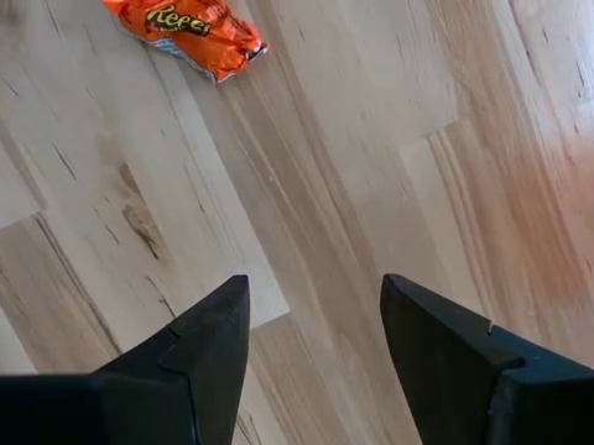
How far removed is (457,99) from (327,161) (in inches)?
3.12

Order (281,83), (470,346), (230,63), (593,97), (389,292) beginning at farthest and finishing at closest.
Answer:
(593,97) > (281,83) > (230,63) > (389,292) > (470,346)

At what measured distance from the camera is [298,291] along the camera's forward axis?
217mm

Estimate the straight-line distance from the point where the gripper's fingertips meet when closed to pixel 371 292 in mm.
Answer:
120

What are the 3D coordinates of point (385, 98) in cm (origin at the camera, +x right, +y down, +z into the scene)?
(4.7, -6.6, 21.4)

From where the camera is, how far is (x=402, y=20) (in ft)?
0.696

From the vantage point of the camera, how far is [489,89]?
0.729 feet

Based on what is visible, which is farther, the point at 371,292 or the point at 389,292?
the point at 371,292

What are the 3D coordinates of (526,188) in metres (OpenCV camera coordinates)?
(0.130, -0.019, 0.230)

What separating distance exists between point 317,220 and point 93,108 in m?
0.126

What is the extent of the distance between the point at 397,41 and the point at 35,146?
19.2cm

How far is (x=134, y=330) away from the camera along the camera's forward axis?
0.676ft

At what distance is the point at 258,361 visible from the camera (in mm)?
217

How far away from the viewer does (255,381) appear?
0.217m

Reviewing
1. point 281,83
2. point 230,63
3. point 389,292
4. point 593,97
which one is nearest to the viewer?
point 389,292

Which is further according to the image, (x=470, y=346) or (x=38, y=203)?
(x=38, y=203)

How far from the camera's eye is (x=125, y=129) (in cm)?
19.7

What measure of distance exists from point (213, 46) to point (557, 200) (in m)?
0.206

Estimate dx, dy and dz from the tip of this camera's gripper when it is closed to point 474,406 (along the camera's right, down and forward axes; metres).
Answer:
(0.021, 0.011, -0.045)

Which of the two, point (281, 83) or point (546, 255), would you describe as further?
point (546, 255)

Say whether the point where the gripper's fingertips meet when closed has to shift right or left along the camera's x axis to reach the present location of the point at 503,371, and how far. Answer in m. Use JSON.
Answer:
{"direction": "right", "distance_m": 0.023}

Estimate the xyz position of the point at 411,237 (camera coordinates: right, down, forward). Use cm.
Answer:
(6.3, 0.8, 22.3)

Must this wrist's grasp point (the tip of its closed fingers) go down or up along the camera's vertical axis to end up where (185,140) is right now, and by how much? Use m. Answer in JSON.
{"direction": "up", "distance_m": 0.060}

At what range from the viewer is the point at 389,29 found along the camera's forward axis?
0.212 meters

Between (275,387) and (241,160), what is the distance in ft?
0.409

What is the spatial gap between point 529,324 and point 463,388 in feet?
0.669

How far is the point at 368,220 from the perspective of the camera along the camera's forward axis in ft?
0.718
